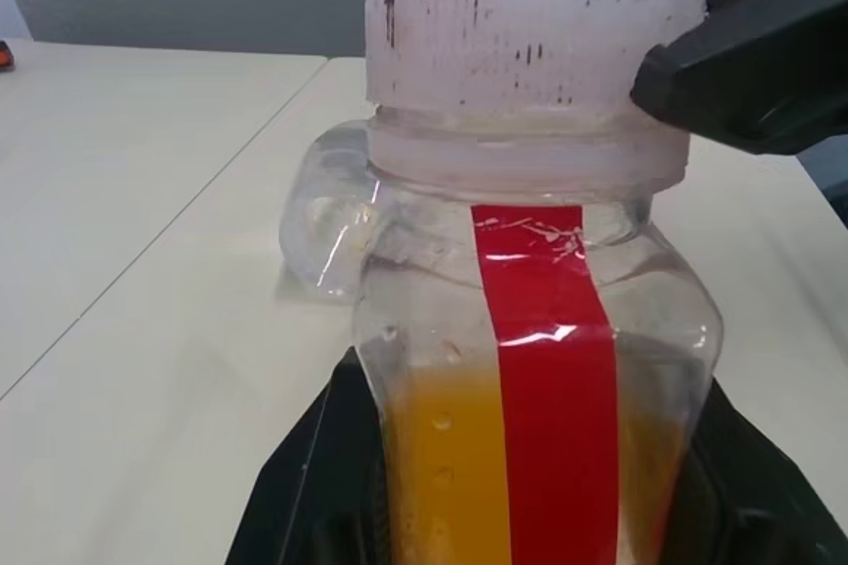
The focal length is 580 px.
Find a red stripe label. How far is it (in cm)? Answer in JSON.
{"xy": [552, 330], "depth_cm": 5.7}
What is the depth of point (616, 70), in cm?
6.3
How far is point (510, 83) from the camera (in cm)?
6.1
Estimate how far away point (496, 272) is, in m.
0.063
